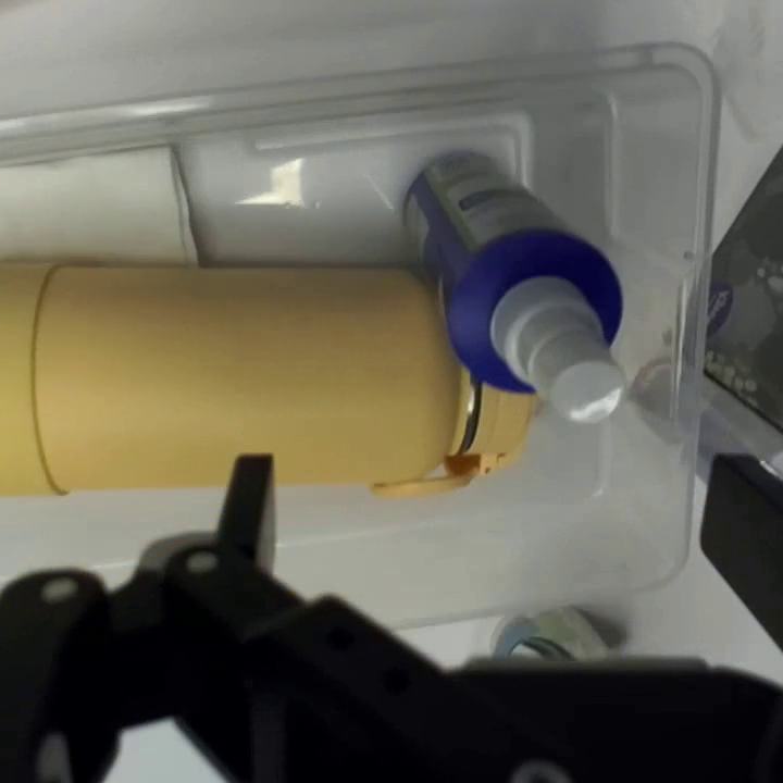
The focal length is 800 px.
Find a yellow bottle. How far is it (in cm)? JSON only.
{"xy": [96, 376], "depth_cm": 28.1}
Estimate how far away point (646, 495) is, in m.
0.413
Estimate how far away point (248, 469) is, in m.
0.148
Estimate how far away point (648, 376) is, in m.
0.381
